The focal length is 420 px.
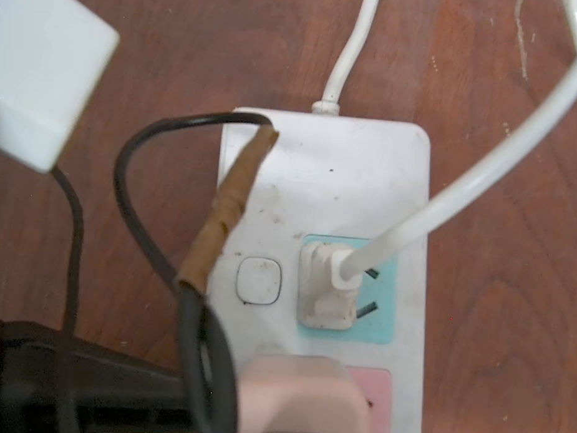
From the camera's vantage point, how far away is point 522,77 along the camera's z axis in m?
0.199

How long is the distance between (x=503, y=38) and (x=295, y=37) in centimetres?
9.8

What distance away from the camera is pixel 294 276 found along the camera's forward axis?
0.144 m

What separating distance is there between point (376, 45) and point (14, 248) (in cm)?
17.8

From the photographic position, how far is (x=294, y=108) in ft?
0.634

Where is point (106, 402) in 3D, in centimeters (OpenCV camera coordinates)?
(-4.1, 3.9, 9.2)

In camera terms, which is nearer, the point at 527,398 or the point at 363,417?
the point at 363,417

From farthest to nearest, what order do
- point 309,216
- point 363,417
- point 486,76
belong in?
1. point 486,76
2. point 309,216
3. point 363,417

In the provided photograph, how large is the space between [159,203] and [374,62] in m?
0.114

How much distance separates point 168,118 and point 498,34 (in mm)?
157

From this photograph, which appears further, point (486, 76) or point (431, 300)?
point (486, 76)

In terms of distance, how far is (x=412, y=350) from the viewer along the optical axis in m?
0.137

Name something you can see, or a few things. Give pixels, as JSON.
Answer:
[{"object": "black cable", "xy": [197, 337]}]

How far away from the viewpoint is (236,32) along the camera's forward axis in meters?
0.201

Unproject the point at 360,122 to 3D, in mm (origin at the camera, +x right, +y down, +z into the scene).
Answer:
(27, -31, 158)

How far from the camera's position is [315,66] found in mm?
198

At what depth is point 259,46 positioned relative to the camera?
0.655ft

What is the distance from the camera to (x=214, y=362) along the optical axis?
0.074 m
